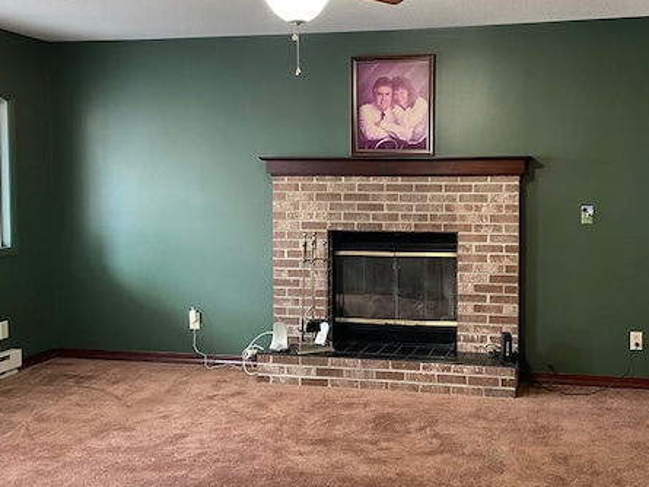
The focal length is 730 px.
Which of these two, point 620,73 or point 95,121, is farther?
point 95,121

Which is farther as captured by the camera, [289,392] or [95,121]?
[95,121]

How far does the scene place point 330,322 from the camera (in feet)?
17.1

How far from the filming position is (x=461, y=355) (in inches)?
190

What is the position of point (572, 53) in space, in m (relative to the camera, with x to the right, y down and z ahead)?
(1.62, -1.25, 4.67)

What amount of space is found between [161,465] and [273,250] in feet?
6.66

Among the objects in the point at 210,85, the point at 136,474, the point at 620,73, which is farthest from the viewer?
the point at 210,85

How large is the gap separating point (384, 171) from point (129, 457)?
7.96 feet

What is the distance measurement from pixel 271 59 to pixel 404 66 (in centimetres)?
97

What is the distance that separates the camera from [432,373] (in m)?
4.67

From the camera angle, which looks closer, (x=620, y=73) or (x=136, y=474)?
(x=136, y=474)

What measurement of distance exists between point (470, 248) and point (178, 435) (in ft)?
7.17

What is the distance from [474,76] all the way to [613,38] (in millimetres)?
917

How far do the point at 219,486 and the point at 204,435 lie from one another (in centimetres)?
70

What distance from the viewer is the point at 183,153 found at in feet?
18.1

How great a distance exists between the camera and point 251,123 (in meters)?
5.35

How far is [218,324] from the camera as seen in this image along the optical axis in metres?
5.53

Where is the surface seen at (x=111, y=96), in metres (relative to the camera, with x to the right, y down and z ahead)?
(-1.60, -1.11, 5.63)

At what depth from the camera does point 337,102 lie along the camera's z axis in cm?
516

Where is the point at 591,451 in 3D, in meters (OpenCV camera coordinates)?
(1.34, 1.05, 3.64)

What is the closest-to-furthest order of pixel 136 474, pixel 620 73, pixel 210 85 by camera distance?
1. pixel 136 474
2. pixel 620 73
3. pixel 210 85

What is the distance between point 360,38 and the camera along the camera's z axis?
16.6 feet

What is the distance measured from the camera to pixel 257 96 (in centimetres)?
533
